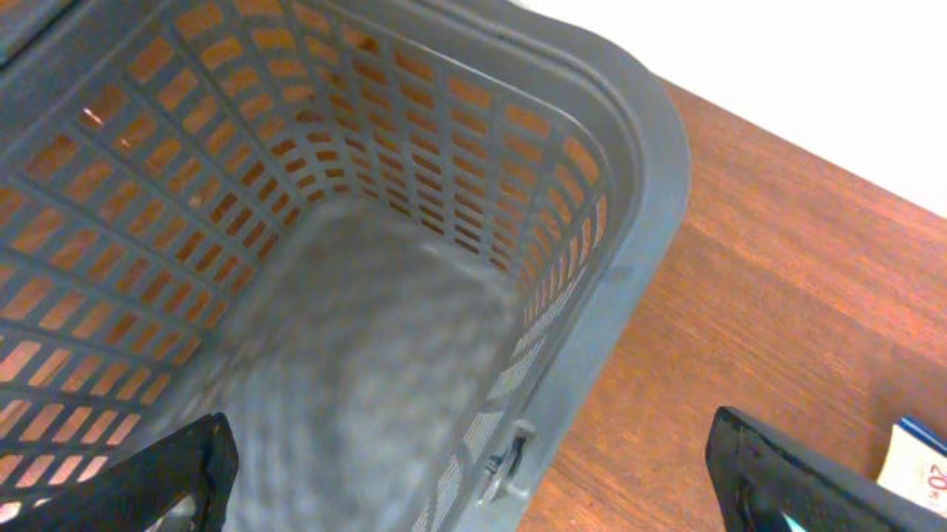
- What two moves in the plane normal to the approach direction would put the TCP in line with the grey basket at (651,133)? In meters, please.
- right by 0.070 m and up by 0.037 m
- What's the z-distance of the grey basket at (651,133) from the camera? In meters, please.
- roughly 0.188 m
